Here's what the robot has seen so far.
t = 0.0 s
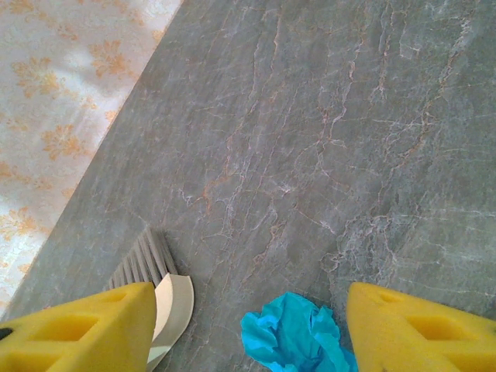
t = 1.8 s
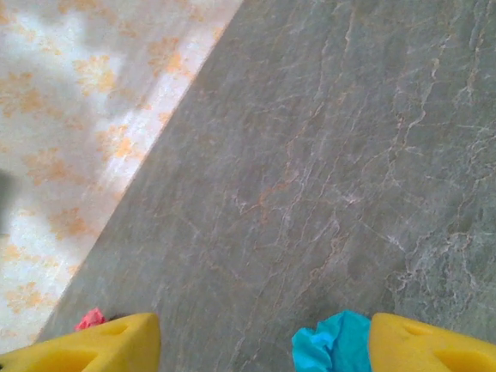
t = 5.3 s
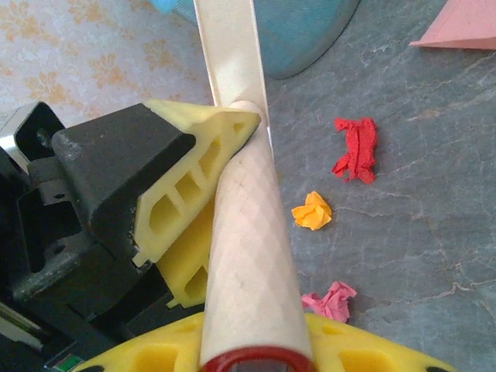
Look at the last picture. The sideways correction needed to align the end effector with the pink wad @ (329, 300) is 5.8 cm to the right.
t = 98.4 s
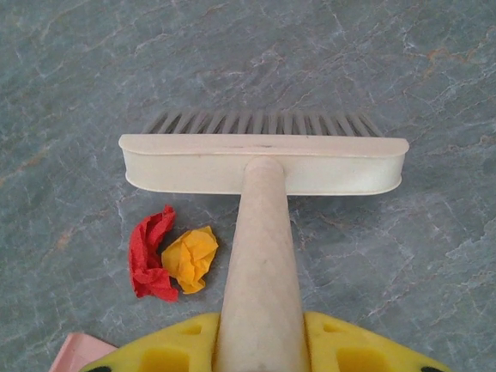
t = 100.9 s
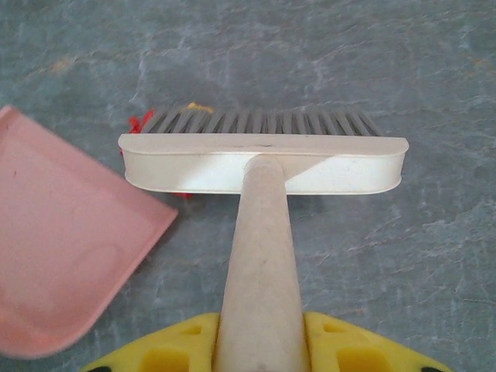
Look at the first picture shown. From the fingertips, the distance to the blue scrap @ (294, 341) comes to 8.7 cm.
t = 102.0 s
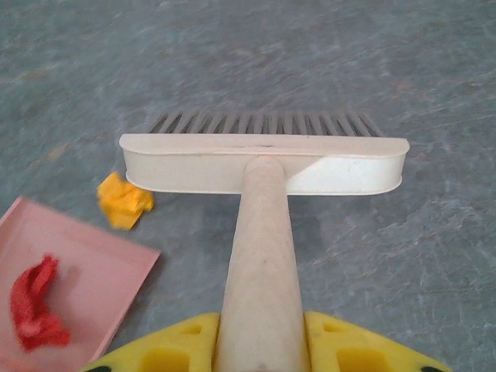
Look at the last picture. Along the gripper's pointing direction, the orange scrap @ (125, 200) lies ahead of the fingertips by 20.1 cm.
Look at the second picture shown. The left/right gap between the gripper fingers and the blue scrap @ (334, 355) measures 3.5 cm to the right.
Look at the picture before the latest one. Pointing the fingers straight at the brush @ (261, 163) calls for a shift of 0.2 cm to the left and 1.9 cm up.
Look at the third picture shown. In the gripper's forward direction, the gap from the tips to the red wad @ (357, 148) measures 25.6 cm.
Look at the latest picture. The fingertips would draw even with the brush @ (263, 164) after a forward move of 8.3 cm.
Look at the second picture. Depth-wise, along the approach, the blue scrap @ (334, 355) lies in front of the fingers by 5.1 cm.
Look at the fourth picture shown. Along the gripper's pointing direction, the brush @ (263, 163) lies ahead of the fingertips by 8.3 cm.
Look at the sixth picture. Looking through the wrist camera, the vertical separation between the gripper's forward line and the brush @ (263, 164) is 1.9 cm up.
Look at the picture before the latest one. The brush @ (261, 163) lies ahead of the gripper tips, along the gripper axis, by 8.4 cm.
